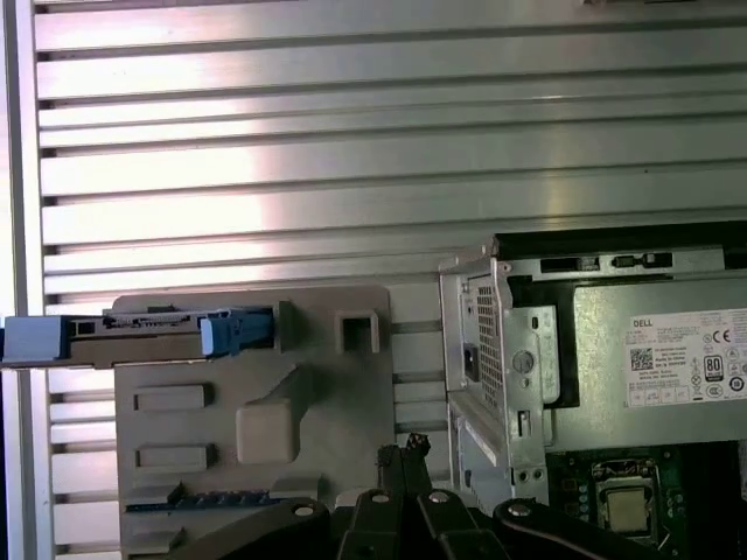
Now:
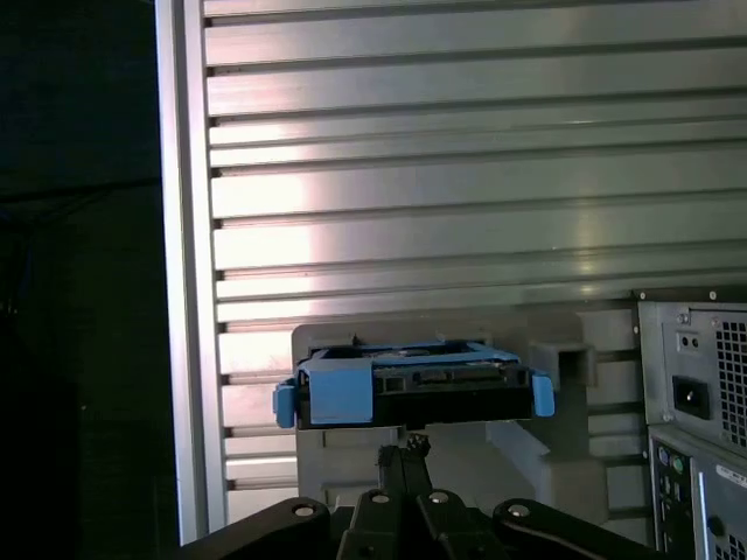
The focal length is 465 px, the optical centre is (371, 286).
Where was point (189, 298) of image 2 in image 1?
[19, 271]
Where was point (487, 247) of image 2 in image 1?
[300, 223]
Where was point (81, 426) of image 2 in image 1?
hidden
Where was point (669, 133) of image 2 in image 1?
[476, 115]
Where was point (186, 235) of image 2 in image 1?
[16, 212]
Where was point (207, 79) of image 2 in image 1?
[37, 64]
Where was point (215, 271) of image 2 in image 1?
[44, 246]
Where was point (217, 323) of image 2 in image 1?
[46, 295]
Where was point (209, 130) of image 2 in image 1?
[39, 112]
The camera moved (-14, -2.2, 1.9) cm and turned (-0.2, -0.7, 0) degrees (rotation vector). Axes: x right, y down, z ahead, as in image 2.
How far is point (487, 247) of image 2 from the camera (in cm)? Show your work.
Match in image 1: (300, 223)
Lens distortion: small
Without the rotation = (300, 223) rotated by (0.2, 0.7, 0) degrees = (306, 221)
Parallax in x = 306 − 487 = -181 px
Pixels from centre = 306 − 371 = -65 px
Depth = (focal length × move right − pixels from centre × move ahead) / parallax = (465 × (-14) − (-65) × 1.9) / (-181) = (-6510 − (-123.5)) / (-181) = -6386.5 / (-181) = 35.3 cm
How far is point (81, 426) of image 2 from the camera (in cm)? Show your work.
Match in image 1: hidden, so can't triangulate
Estimated depth ≈ 113.0 cm
